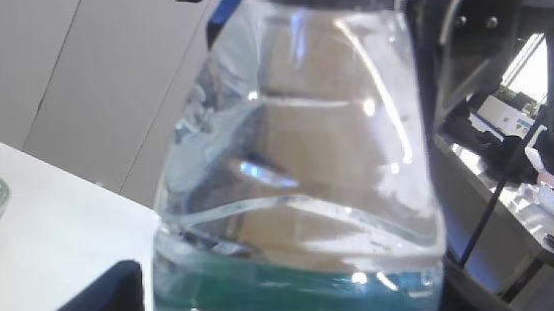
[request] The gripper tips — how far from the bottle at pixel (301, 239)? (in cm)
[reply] 4.0 centimeters
